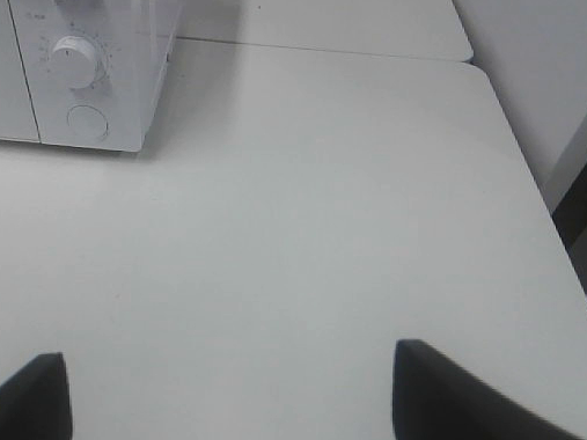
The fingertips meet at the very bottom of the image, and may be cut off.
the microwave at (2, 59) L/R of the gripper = Left.
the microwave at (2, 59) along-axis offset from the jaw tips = 16 inches.
